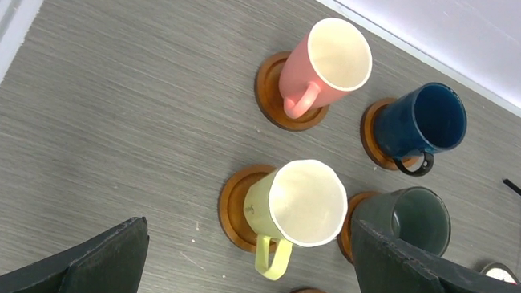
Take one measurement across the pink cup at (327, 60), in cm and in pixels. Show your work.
True size: about 11.1 cm
Edges: (279, 85), (366, 41)
Size in pixels = sqrt((366 - 279)^2 + (85 - 41)^2) = 97 px
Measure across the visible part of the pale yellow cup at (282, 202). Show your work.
True size: about 7.9 cm
Edges: (264, 177), (313, 246)
Size in pixels = sqrt((313 - 264)^2 + (246 - 177)^2) = 85 px
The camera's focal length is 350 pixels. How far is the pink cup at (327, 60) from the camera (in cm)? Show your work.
Distance = focal length * true size / size in pixels = 350 * 11.1 / 97 = 40.1 cm
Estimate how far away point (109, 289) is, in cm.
10.9
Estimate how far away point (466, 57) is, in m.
0.57
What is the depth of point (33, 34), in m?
0.38
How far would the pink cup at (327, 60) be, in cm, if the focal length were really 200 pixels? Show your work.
Distance = focal length * true size / size in pixels = 200 * 11.1 / 97 = 22.9 cm
